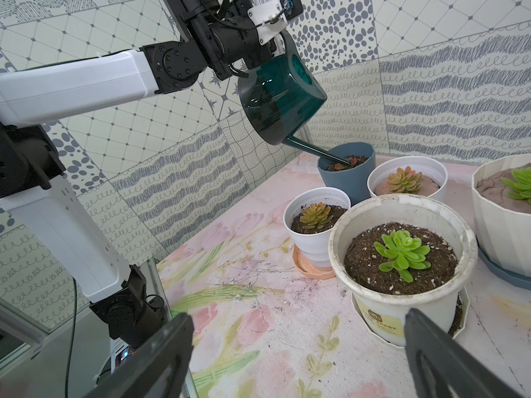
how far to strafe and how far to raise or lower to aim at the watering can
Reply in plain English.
Aiming the tool tip at the watering can without moving forward requires 1 inch to the left and 2 inches up.
